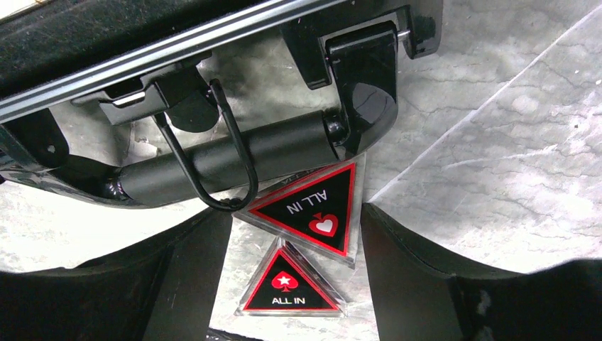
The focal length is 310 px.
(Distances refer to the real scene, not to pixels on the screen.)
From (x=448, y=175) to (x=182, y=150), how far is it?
11.5 centimetres

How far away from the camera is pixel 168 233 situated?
101mm

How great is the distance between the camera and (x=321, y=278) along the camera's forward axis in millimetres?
180

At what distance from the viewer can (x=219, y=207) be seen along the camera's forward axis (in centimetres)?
12.3

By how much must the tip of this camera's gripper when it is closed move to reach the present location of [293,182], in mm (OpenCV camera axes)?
(0, -13, -6)

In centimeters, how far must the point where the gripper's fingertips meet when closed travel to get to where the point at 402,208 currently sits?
5.3

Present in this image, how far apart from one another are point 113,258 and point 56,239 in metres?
0.14

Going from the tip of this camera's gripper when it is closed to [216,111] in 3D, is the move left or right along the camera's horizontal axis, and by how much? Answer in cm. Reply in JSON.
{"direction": "left", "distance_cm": 2.6}

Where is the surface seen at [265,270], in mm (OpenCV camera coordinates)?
(-23, 56, 170)

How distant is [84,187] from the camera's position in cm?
11.9

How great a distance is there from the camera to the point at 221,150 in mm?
117

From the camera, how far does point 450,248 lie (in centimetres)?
16.4

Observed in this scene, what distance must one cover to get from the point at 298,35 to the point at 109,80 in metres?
0.05

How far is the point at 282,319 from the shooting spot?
8.10 inches

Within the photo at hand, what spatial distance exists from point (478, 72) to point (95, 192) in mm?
157

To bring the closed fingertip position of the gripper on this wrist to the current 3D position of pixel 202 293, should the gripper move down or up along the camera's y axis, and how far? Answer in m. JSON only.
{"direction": "down", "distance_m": 0.026}

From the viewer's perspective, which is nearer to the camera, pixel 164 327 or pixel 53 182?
pixel 164 327

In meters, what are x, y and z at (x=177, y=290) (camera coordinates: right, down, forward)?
(-0.038, 0.035, 0.089)

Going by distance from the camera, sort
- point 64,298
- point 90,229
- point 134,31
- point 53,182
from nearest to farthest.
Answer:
point 64,298 < point 134,31 < point 53,182 < point 90,229

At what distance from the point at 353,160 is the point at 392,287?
57 millimetres

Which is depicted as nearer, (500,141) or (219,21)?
(219,21)

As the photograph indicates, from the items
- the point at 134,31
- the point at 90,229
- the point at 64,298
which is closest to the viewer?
the point at 64,298

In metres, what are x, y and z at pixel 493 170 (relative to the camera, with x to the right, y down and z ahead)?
(0.085, 0.000, 0.138)

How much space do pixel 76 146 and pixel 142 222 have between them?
1.95 inches

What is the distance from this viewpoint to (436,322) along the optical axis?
63 mm

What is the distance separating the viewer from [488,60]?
0.376ft

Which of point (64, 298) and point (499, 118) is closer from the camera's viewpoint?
point (64, 298)
